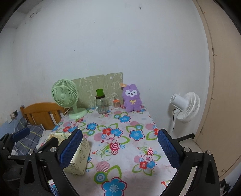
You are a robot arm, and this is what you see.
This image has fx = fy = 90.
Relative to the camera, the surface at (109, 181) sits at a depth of 9.4 inches.
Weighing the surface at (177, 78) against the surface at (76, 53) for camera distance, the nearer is the surface at (76, 53).
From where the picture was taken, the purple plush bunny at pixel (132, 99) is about 27.0 inches away.
